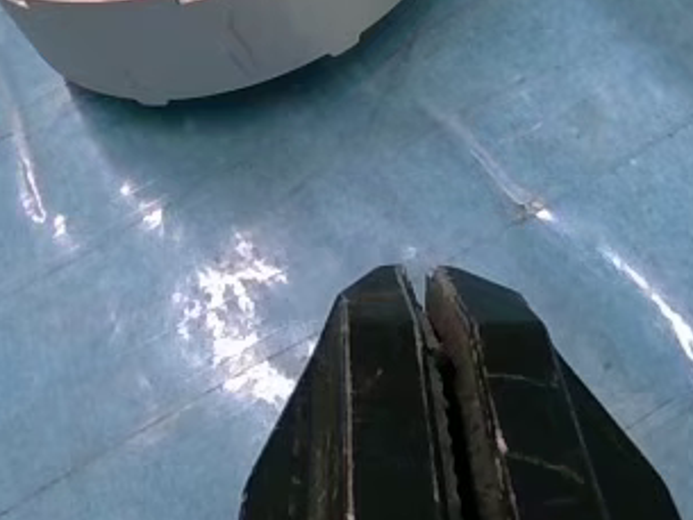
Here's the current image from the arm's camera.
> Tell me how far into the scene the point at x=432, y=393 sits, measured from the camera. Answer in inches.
2.9 inches
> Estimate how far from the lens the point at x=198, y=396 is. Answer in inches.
5.4 inches
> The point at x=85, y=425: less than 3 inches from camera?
No
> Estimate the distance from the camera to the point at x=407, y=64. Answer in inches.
6.3 inches
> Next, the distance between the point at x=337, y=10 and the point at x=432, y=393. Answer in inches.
3.5 inches
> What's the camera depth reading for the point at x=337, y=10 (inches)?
5.7 inches
